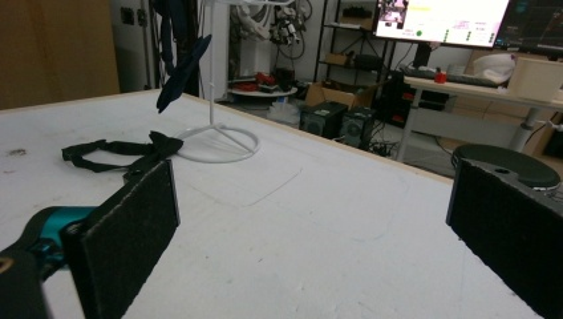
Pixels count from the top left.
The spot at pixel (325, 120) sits 165cm from the camera.
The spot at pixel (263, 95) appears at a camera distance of 298cm.
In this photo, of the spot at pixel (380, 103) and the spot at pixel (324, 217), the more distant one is the spot at pixel (380, 103).
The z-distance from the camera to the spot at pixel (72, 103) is 56cm.
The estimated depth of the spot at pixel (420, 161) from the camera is 209cm.
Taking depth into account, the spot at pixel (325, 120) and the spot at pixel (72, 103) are 128cm apart.
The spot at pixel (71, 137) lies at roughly 42cm from the camera.
